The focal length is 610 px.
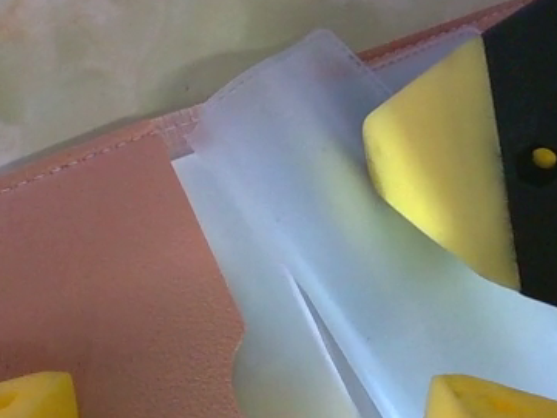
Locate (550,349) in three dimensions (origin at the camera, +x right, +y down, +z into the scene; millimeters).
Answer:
(55, 28, 128)

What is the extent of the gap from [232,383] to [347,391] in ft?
0.071

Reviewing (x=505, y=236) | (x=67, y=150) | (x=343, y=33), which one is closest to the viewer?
(x=505, y=236)

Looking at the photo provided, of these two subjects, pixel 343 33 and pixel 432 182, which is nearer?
pixel 432 182

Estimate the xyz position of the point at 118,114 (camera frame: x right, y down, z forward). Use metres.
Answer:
(-0.030, -0.018, 0.112)

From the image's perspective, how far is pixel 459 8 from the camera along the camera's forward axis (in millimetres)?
142

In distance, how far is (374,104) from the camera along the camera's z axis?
0.127 metres

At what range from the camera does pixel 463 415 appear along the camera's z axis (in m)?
0.081

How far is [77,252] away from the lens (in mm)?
105

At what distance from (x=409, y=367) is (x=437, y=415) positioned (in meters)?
0.026

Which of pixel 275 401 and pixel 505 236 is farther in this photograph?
pixel 275 401

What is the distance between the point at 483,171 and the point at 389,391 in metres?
0.050

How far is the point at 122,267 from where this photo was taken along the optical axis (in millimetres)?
107

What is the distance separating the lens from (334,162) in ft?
0.395

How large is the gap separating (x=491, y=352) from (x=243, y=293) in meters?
0.051

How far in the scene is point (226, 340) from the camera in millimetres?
110

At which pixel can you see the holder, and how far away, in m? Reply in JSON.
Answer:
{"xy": [45, 318], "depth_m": 0.101}

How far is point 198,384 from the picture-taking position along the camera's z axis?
10.7cm
